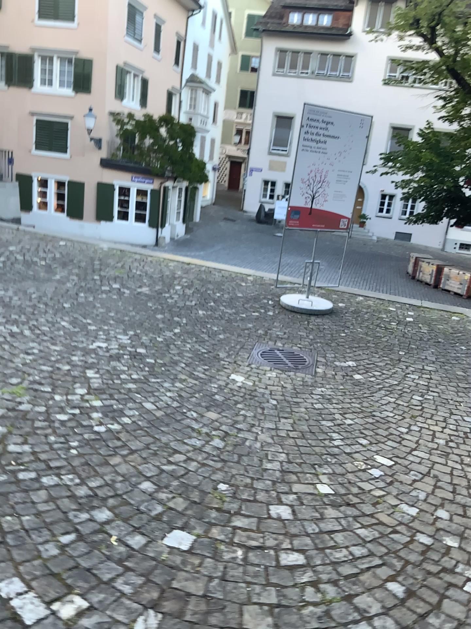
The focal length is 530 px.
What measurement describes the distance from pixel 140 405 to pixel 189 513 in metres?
1.08

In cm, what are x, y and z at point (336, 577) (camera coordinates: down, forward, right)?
(96, 188, 36)

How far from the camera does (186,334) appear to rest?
4.76 metres

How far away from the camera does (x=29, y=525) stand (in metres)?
1.91

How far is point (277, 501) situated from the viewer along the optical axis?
2322mm

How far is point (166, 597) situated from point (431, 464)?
174cm

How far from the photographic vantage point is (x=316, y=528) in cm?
216

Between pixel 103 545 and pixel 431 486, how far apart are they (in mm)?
1635

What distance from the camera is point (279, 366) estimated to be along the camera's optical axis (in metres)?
4.29

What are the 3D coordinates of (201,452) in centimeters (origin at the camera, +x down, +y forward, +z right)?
(73, 268, -17)

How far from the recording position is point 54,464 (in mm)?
2344

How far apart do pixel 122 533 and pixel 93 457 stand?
1.87 feet

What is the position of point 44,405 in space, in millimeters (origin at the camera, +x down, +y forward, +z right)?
(539, 2912, -1051)

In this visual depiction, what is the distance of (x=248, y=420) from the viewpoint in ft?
10.4

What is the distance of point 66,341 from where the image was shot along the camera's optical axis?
4.08 meters

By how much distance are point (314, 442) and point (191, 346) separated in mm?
1727

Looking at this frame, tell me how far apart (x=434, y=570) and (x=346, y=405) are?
65.5 inches

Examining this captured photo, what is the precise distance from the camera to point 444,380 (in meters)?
4.35
